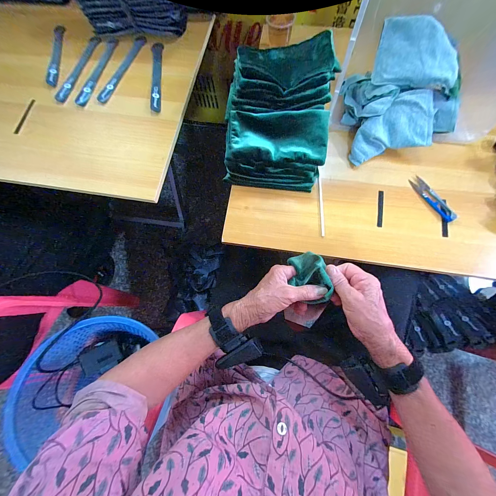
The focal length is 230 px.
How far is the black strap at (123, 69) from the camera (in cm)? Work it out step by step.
Opposite edges: (143, 37), (99, 103)
True size ≈ 17.8 cm
Apparent size = √((143 − 99)² + (103 − 37)²) = 79 px
Distance from the camera = focal length × true size ÷ apparent size = 230 × 17.8 ÷ 79 = 51.8 cm
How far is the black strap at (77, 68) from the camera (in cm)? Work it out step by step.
Opposite edges: (96, 36), (58, 102)
True size ≈ 17.2 cm
Apparent size = √((96 − 58)² + (102 − 36)²) = 76 px
Distance from the camera = focal length × true size ÷ apparent size = 230 × 17.2 ÷ 76 = 52.1 cm
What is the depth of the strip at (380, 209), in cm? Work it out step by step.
Opposite edges: (381, 190), (379, 227)
True size ≈ 7.0 cm
Apparent size = √((381 − 379)² + (227 − 190)²) = 37 px
Distance from the camera = focal length × true size ÷ apparent size = 230 × 7.0 ÷ 37 = 43.5 cm
